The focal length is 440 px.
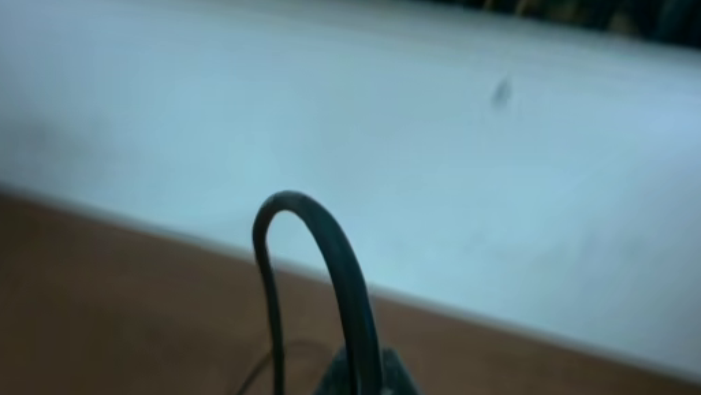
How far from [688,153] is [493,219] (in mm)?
214

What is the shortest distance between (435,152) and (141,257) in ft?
1.544

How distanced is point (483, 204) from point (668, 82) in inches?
8.92

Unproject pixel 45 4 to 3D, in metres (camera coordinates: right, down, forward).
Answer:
(-0.380, -0.241, 0.577)

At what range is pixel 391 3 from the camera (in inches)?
18.87

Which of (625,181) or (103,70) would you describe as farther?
(103,70)

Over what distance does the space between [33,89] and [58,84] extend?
49 millimetres

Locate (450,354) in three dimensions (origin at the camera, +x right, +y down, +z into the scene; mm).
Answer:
(135, 212, 585)

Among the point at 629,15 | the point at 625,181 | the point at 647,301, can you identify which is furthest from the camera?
the point at 647,301

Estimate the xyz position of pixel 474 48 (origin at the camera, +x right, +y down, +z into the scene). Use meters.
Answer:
(0.128, -0.153, 0.453)

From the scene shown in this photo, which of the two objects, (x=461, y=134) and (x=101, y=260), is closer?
(x=461, y=134)

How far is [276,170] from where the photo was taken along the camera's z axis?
60.8 cm

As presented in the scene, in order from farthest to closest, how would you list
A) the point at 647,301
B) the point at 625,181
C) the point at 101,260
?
the point at 101,260 → the point at 647,301 → the point at 625,181

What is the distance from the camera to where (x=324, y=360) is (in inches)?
22.21

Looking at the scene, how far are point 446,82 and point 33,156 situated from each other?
66.7cm

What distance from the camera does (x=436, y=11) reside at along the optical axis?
1.544 ft

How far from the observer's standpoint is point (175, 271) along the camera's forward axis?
0.670m

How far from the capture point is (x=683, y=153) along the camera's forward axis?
1.446 ft

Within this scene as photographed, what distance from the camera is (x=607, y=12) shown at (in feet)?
1.446

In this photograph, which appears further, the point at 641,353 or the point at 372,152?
the point at 641,353

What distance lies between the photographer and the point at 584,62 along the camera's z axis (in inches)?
16.85

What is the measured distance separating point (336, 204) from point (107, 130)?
353 mm

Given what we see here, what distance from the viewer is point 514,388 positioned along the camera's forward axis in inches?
21.63
